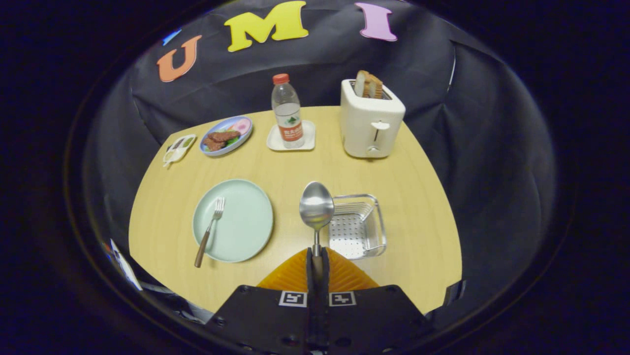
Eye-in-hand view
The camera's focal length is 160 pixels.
Question: does the fork near (203,247) sit further than 16 cm away from the lens
(Y/N)
Answer: Y

Question: does the spoon near (316,207) sit further than 6.1 cm away from the lens
(Y/N)
Answer: Y

Question: does the pale green plate near (246,232) sit further than 50 cm away from the lens
(Y/N)
Answer: N

Question: does the spot at (358,184) sit further than 62 cm away from the lens
(Y/N)
Answer: N

